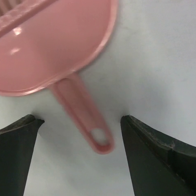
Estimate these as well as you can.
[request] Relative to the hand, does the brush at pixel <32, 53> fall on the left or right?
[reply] left
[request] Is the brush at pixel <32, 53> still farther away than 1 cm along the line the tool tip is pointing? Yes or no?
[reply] yes
